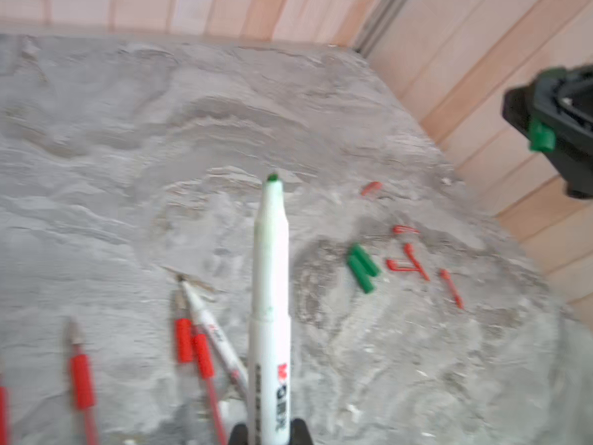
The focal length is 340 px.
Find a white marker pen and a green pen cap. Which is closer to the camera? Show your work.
White marker pen: pixel (269, 301), depth ~ 9.0 cm
Green pen cap: pixel (541, 136), depth ~ 16.4 cm
Comparison: 9.0 < 16.4
Closer: white marker pen
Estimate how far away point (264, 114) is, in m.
0.43
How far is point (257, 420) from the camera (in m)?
0.08
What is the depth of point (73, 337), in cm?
21.6
